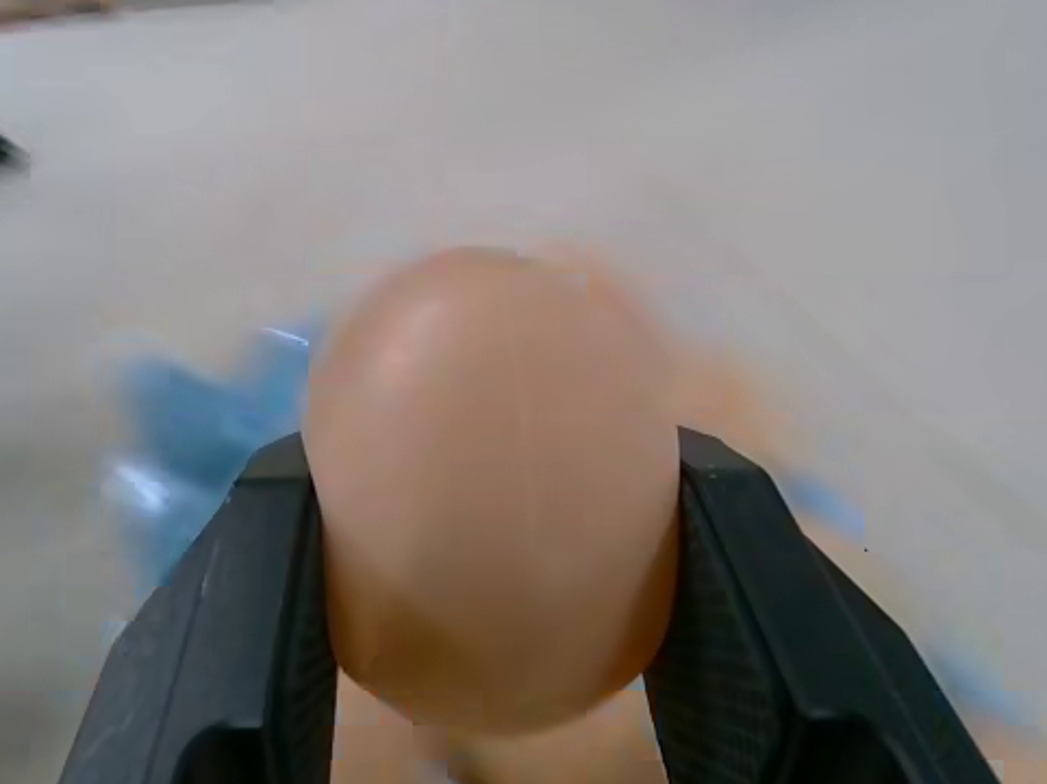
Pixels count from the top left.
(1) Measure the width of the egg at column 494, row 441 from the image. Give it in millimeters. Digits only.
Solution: 31
